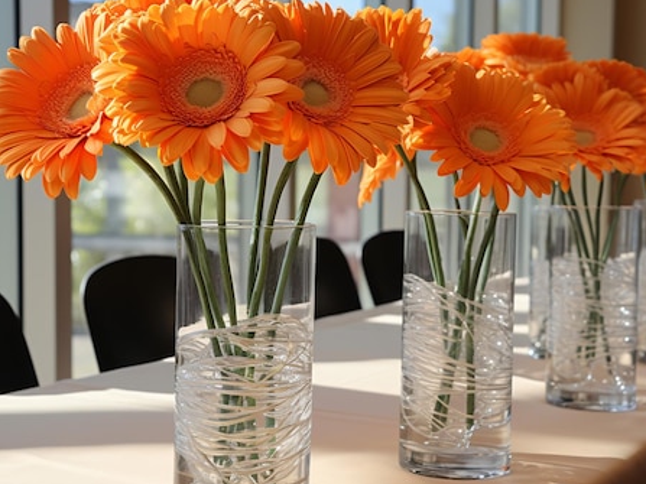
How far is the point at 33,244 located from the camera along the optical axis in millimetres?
2940

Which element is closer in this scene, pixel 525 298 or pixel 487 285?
pixel 487 285

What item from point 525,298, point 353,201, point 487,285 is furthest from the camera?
point 353,201

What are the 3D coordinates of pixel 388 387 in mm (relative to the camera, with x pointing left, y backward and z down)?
(-86, -1492, 194)

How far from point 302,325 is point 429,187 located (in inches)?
189

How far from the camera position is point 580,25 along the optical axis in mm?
6836

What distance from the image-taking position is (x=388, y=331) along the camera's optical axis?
6.77ft

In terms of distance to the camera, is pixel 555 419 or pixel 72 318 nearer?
pixel 555 419

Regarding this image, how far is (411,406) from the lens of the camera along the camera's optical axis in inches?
40.8

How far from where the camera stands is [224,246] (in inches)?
34.3

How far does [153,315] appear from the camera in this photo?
2.06 meters

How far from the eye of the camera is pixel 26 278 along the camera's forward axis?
116 inches

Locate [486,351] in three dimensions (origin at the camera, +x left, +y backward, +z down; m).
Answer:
(-0.15, -1.03, 0.10)

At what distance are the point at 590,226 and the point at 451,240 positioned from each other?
1.33ft

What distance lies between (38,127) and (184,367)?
22cm

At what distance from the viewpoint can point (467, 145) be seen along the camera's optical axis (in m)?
0.98

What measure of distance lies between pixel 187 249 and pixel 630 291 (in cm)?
72

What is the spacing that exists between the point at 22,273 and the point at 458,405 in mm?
2150

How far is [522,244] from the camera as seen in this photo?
6347mm

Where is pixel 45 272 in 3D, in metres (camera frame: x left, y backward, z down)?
(0.73, -2.93, 0.08)

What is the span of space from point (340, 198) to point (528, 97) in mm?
3873

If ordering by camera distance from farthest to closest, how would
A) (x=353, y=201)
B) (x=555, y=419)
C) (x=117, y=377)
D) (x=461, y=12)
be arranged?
(x=461, y=12)
(x=353, y=201)
(x=117, y=377)
(x=555, y=419)

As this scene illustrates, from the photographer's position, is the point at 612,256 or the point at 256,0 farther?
the point at 612,256
